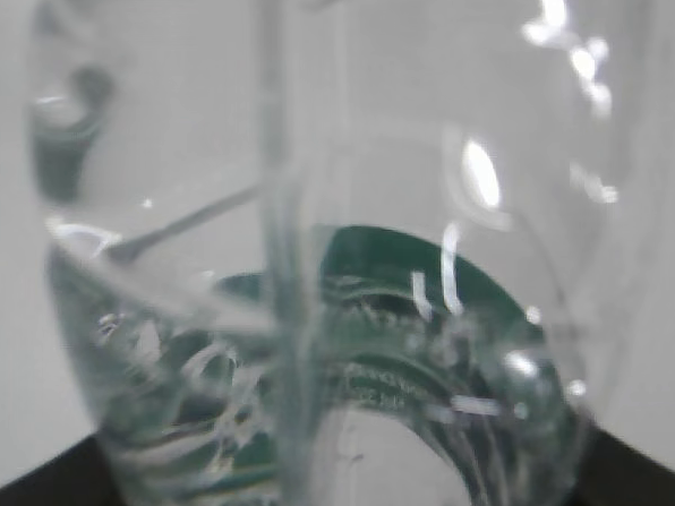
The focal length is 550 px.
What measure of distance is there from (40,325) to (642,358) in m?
0.338

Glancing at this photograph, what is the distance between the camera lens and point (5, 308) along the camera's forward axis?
298 millimetres

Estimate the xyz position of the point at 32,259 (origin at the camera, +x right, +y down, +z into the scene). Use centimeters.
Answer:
(-17.6, 0.4, 32.6)

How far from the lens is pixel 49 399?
12.95 inches

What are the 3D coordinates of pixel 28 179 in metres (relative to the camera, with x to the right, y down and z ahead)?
(-0.179, -0.043, 0.327)

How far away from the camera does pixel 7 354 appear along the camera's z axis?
29.8 cm

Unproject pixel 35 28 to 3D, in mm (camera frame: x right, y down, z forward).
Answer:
(-183, -136, 340)

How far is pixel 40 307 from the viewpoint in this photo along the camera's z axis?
1.082 ft

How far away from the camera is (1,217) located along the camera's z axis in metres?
0.299

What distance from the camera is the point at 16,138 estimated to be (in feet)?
1.042

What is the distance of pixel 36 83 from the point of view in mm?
338

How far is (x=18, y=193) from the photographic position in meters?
0.316

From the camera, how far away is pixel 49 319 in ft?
1.098
